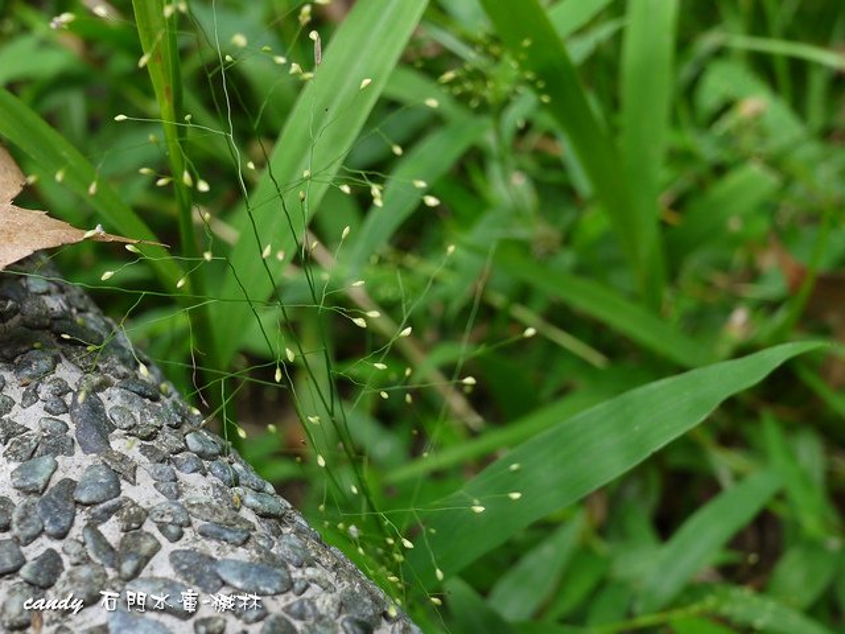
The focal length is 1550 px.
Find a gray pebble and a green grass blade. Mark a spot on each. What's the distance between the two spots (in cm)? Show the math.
Gray pebble: at (254, 576), depth: about 26.7 cm
Green grass blade: at (577, 461), depth: about 31.8 cm
Offset across the image: about 6.3 cm
Depth offset = 31.8 - 26.7 = 5.1 cm
Total distance = sqrt(offset across the image^2 + depth offset^2) = sqrt(6.3^2 + 5.1^2) = 8.1 cm
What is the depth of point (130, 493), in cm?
27.4
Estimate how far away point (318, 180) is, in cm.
31.3
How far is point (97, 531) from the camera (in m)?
0.268
